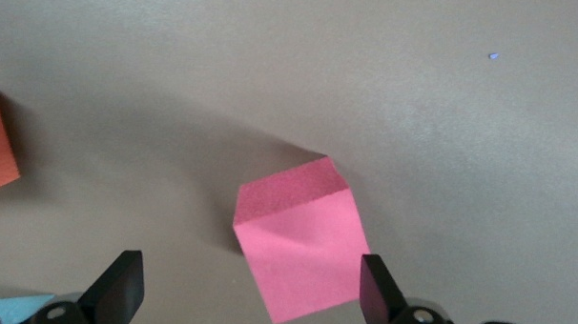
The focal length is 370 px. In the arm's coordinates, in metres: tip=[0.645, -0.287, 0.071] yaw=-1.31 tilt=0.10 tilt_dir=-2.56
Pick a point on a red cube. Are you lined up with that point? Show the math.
Red cube: pixel (301, 248)
Where the gripper would land: (253, 255)
Offset right in the image ≈ 0.024 m
Offset up in the image ≈ 0.003 m
Image right, in the arm's axes = (cos(yaw), sin(yaw)) = (cos(-1.31), sin(-1.31)) = (0.258, -0.966)
Image up, in the arm's axes = (-sin(yaw), cos(yaw)) = (0.966, 0.258)
Move = offset right · image right + offset up · image up = 0.024 · (0.258, -0.966) + 0.003 · (0.966, 0.258) = (0.009, -0.022) m
New position = tip + move = (0.645, -0.287) + (0.009, -0.022) = (0.654, -0.309) m
Length of the move = √(0.009² + (-0.022)²) = 0.024 m
Lined up (within 0.02 m)? 0.024 ≥ 0.02, so no
